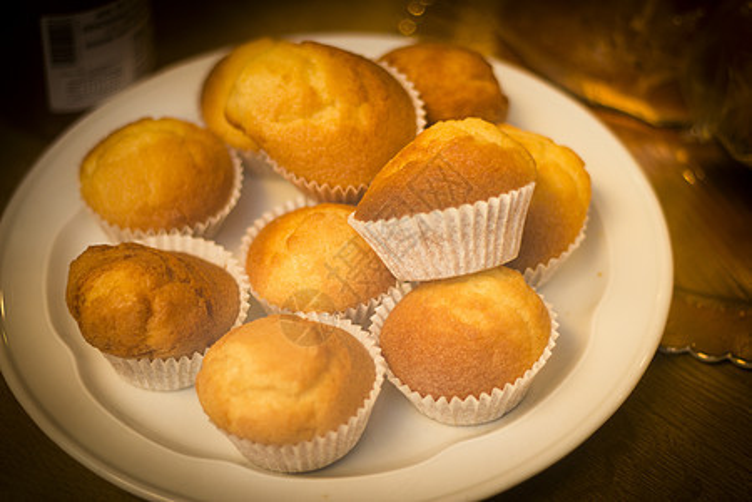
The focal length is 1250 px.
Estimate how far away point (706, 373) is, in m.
0.464
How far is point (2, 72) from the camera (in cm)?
58.5
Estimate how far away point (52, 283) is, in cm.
47.3
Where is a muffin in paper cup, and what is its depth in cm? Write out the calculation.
Location: (472, 402)
Endpoints: (386, 368), (525, 392)
Apparent size = √((525 − 386)² + (392 − 368)²) = 141 px
Actual size ≈ 4.7 cm
Distance from the camera = focal length × actual size / apparent size = 1250 × 4.7 / 141 = 41.7 cm
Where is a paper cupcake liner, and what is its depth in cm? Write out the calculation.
Location: (450, 238)
Endpoints: (376, 251), (523, 223)
Apparent size = √((523 − 376)² + (251 − 223)²) = 150 px
Actual size ≈ 5.1 cm
Distance from the camera = focal length × actual size / apparent size = 1250 × 5.1 / 150 = 42.5 cm
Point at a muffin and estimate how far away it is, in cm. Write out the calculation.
Location: (323, 116)
Endpoints: (236, 79), (400, 148)
Apparent size = √((400 − 236)² + (148 − 79)²) = 178 px
Actual size ≈ 6.6 cm
Distance from the camera = focal length × actual size / apparent size = 1250 × 6.6 / 178 = 46.3 cm
